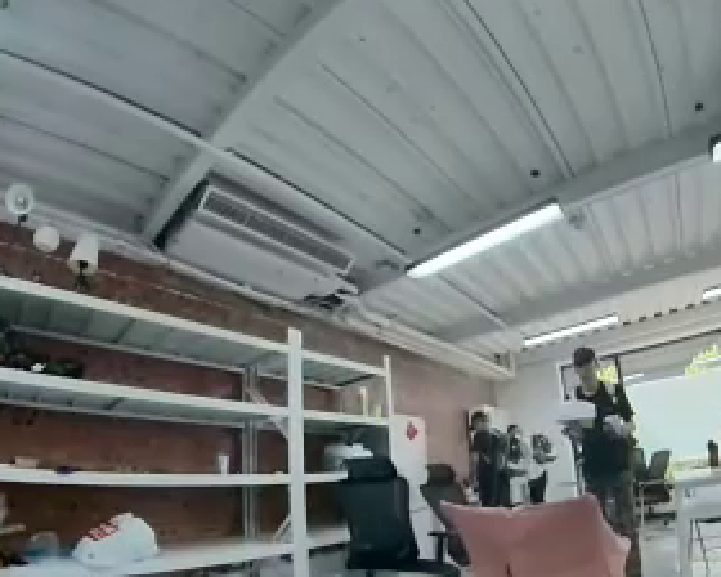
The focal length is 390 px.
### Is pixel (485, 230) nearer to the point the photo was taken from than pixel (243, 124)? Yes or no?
No

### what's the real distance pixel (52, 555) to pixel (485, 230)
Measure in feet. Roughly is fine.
Approximately 10 feet

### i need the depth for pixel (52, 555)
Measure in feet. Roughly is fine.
Approximately 4 feet

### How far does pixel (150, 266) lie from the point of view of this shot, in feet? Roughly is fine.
Approximately 9 feet

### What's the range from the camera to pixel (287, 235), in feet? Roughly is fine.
Approximately 9 feet

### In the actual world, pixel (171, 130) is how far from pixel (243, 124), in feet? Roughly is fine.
Approximately 1 foot

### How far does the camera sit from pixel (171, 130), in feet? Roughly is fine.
Approximately 6 feet

